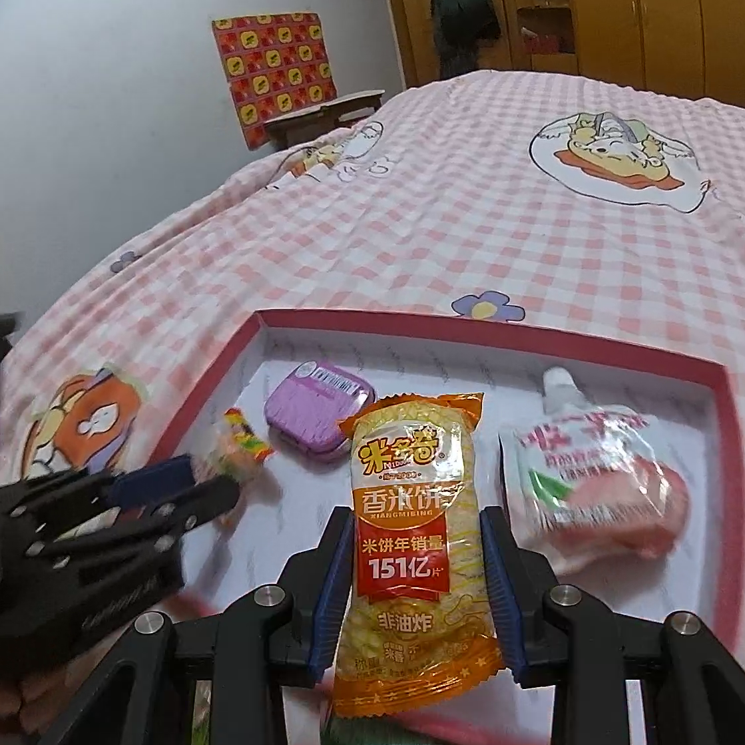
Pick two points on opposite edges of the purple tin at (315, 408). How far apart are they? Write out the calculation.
Actual span ~ 4.8 cm
Endpoints: (295, 447), (338, 367)
Span in pixels = sqrt((338 - 295)**2 + (447 - 367)**2) = 91 px
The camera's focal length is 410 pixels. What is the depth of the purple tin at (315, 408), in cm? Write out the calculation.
Distance = focal length * actual span / span in pixels = 410 * 4.8 / 91 = 21.6 cm
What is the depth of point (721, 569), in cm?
12.0
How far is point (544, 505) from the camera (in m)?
0.136
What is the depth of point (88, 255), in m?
1.097
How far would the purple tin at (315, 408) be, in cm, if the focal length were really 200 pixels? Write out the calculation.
Distance = focal length * actual span / span in pixels = 200 * 4.8 / 91 = 10.5 cm
